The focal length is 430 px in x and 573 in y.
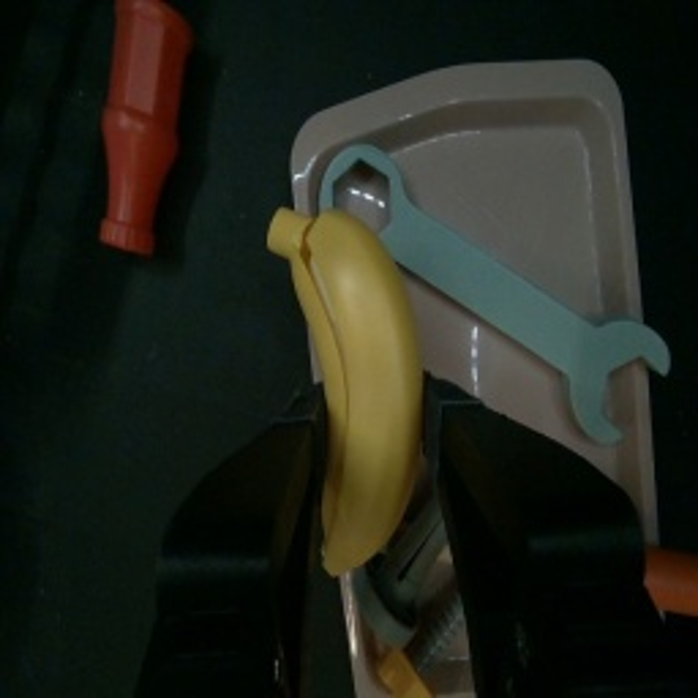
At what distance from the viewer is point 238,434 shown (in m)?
0.203

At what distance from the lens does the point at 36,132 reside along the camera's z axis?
7.66 inches

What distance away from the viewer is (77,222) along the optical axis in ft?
0.646

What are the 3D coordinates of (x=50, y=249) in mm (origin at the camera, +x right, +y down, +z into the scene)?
(-139, -35, 198)

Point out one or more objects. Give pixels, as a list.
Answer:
- blue wrench [519, 287]
- yellow banana [366, 369]
- red handle [137, 124]
- grey tray [546, 205]

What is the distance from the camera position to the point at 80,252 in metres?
0.198

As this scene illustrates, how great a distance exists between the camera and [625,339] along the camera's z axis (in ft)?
0.616

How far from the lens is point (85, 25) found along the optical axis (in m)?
0.193

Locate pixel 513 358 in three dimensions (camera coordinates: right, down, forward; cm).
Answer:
(7.8, 0.3, 20.0)

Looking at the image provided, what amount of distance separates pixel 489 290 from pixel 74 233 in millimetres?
191

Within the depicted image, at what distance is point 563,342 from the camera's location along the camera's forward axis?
190 mm

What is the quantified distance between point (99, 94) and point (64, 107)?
0.056 ft

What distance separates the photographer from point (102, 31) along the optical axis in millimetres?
193
